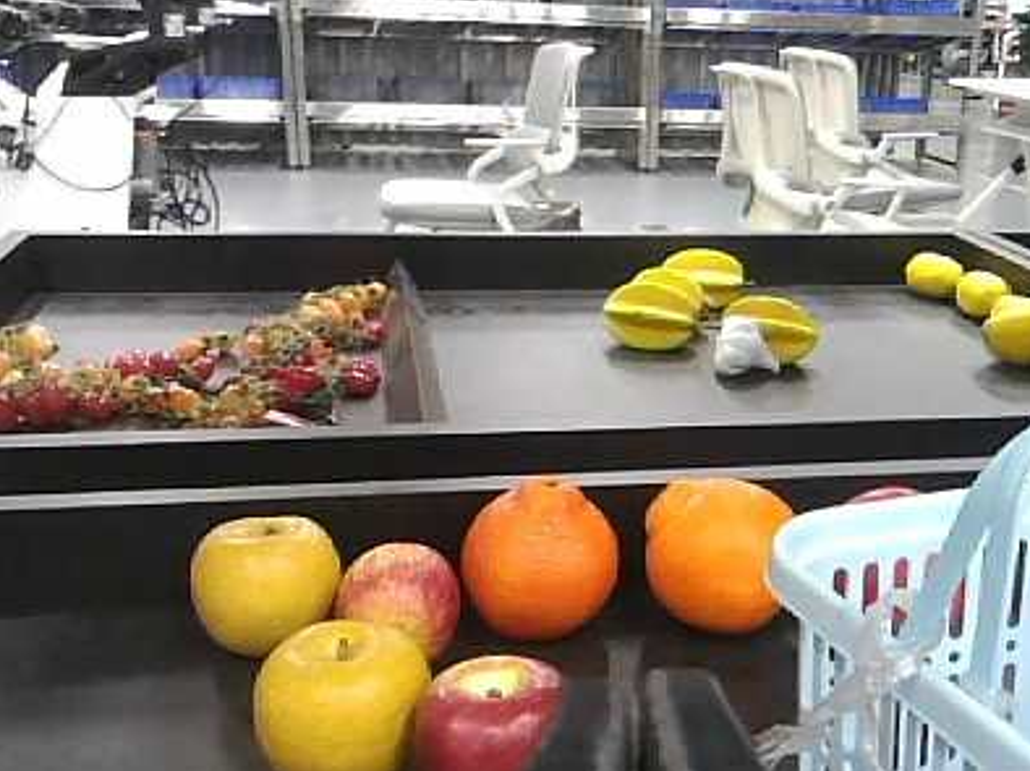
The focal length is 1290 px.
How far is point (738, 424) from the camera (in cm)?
94.5
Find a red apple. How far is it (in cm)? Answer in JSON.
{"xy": [484, 714], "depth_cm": 56.8}
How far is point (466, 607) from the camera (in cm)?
79.7
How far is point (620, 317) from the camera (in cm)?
135.6
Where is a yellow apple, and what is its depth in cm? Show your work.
Location: (262, 571)
Edges: (192, 585), (338, 585)
Size in pixels = 338 − 192 = 146 px
Physical size ≈ 7.8 cm
Distance = focal length × physical size ÷ size in pixels = 1290 × 7.8 ÷ 146 = 68.9 cm
